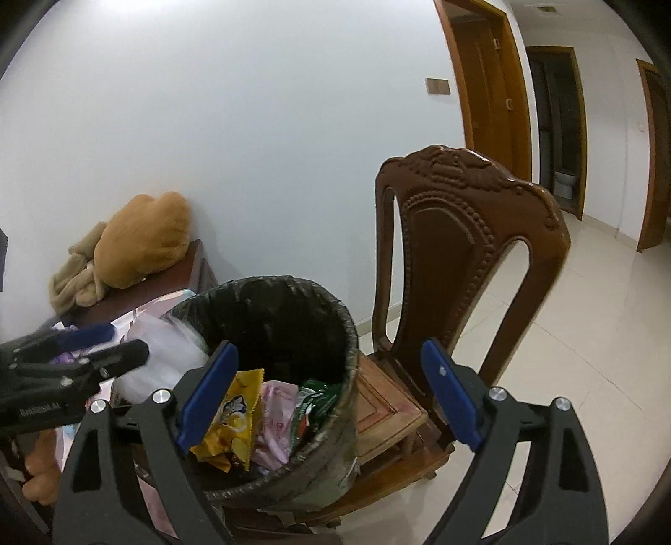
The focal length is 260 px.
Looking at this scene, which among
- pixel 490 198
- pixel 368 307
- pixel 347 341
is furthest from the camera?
pixel 368 307

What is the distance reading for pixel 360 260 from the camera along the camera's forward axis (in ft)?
3.988

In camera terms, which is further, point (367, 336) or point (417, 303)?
point (367, 336)

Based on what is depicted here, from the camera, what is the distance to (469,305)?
1.236 feet

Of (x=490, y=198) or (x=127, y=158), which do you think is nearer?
(x=490, y=198)

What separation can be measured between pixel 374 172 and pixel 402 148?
19.3 centimetres

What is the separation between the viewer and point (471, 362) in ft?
3.576

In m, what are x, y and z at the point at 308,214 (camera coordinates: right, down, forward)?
(-0.093, -0.236, 1.017)

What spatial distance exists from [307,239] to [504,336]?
2.859 feet

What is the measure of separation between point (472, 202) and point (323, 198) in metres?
0.754

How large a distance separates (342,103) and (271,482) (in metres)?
1.099

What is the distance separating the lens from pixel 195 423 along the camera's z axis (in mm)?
66

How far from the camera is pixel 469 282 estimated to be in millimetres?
365

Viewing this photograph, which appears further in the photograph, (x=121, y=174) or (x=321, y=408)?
(x=121, y=174)

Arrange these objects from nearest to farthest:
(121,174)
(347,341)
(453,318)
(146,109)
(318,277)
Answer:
(347,341) < (453,318) < (146,109) < (121,174) < (318,277)

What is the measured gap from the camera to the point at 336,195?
103.1 cm

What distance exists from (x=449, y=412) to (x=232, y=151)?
947 mm

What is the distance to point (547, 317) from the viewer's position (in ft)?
3.708

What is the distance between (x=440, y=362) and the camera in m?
0.093

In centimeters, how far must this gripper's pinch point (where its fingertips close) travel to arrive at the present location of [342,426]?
6.0

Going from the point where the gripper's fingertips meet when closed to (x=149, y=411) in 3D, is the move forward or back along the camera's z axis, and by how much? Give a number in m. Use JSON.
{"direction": "back", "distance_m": 0.072}

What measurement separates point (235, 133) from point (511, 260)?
6.528 feet

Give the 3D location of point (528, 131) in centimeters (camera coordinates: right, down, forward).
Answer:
(160.4, -115.7, 139.9)

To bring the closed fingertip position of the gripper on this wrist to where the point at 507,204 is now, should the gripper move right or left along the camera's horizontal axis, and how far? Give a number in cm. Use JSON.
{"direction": "right", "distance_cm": 22.6}

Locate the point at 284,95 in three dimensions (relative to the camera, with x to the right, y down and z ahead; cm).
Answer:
(-17.4, -65.0, 77.0)

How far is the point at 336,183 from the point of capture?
39.72 inches

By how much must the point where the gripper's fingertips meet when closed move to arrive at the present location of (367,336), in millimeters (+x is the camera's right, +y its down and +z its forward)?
(202, 326, 1308)
